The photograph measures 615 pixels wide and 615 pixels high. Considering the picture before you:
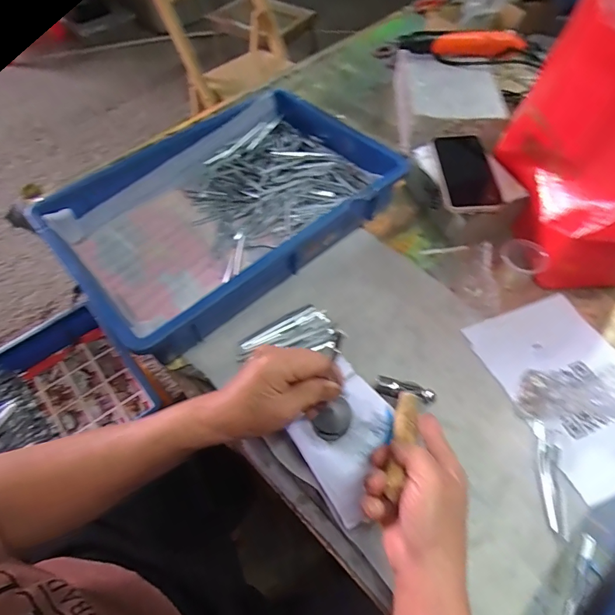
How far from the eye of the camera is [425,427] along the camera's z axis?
351 mm

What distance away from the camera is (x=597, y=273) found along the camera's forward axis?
0.490 meters

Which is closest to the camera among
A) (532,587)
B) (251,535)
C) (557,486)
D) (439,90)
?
(532,587)

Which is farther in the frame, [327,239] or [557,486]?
[327,239]

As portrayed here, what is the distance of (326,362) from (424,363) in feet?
0.630

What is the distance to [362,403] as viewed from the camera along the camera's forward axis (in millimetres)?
403

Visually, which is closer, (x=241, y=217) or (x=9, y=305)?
(x=241, y=217)

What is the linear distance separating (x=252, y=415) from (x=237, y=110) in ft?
1.574

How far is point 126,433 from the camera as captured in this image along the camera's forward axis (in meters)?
0.319

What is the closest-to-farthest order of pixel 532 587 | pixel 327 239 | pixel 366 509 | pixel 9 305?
1. pixel 366 509
2. pixel 532 587
3. pixel 327 239
4. pixel 9 305

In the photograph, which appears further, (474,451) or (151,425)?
(474,451)

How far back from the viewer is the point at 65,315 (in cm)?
70.9

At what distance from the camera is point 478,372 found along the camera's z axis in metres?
0.463

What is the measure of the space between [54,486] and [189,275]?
285 millimetres

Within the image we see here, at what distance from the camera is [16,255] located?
1.100 metres

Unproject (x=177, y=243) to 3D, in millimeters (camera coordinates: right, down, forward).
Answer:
(-178, -88, 559)

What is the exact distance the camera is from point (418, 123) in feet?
1.905

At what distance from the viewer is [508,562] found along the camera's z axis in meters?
0.360

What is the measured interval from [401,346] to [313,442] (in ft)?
0.517

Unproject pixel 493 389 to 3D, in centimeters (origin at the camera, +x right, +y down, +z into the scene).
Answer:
(20.7, 9.1, 45.3)

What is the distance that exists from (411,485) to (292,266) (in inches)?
11.92

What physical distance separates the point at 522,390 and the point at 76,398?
0.693 m

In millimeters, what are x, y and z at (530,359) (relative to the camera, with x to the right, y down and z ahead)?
(255, 59, 467)
